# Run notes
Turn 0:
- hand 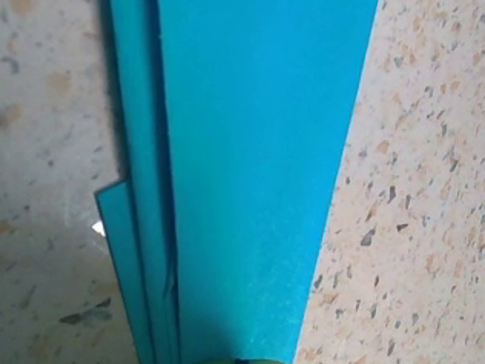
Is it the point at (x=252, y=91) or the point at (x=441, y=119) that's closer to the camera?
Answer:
the point at (x=252, y=91)
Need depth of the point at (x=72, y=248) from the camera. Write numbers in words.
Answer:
seven centimetres
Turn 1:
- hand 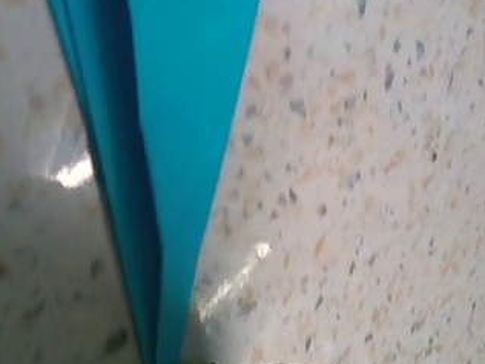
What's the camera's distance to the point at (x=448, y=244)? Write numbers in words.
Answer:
fourteen centimetres
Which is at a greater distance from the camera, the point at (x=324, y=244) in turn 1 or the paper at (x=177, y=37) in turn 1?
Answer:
the point at (x=324, y=244) in turn 1
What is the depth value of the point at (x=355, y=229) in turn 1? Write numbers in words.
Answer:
eleven centimetres
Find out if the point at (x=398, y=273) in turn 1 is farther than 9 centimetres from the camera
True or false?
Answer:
true
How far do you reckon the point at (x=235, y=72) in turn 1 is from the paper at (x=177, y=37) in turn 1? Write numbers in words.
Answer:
one centimetre
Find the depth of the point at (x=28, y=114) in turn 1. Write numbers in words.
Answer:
six centimetres
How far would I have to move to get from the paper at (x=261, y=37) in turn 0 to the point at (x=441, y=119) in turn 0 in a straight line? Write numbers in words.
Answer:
six centimetres
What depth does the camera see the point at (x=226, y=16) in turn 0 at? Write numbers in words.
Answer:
seven centimetres
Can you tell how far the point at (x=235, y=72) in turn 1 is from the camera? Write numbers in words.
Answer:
eight centimetres
